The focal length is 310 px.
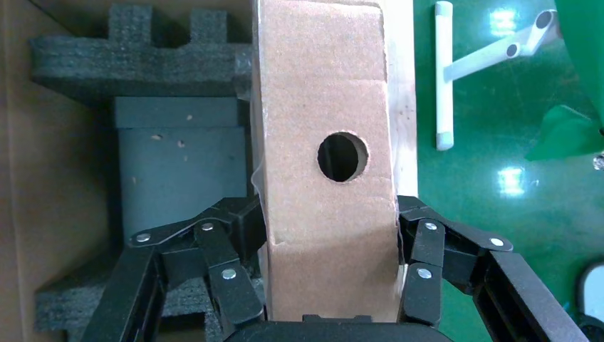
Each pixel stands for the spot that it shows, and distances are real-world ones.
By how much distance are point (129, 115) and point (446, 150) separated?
1176 millimetres

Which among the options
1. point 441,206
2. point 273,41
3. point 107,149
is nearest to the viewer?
point 273,41

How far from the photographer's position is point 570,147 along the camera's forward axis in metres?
0.650

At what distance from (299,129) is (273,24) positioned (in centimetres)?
4.0

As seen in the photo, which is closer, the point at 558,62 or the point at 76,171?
the point at 76,171

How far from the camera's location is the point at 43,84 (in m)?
0.321

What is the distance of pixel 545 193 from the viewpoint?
136.0cm

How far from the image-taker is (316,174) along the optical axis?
4.60 inches

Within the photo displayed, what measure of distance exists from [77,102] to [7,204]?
148 millimetres

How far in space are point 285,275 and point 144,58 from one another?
0.314 m

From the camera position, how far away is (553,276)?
54.58 inches

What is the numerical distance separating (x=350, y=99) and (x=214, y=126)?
0.332 meters

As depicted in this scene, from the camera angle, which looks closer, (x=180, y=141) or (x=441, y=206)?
(x=180, y=141)

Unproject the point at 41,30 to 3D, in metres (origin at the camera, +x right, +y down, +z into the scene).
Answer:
(-0.273, -0.150, 0.320)

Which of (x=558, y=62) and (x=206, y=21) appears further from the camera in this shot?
(x=558, y=62)

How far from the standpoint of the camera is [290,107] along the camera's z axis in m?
0.116

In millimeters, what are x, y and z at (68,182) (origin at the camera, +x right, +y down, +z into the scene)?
(-276, 10, 360)

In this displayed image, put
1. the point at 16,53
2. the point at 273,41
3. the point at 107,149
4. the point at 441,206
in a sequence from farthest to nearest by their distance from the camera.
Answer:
1. the point at 441,206
2. the point at 107,149
3. the point at 16,53
4. the point at 273,41

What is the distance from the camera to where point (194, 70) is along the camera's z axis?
34.1 centimetres

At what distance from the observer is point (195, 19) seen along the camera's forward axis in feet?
1.098

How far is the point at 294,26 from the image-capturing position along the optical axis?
117mm

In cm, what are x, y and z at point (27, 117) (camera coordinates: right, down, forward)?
(-27.7, -5.7, 30.8)

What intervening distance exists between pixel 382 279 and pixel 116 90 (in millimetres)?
370
